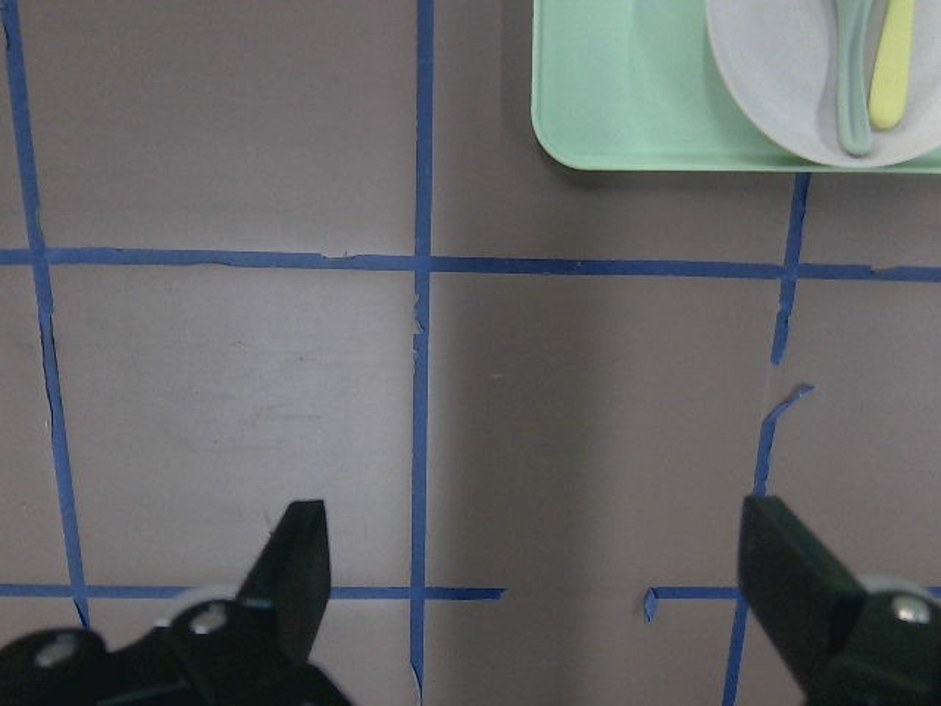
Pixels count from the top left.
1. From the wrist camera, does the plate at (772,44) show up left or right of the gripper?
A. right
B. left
A
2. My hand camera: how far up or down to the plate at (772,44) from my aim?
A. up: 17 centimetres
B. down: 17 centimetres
A
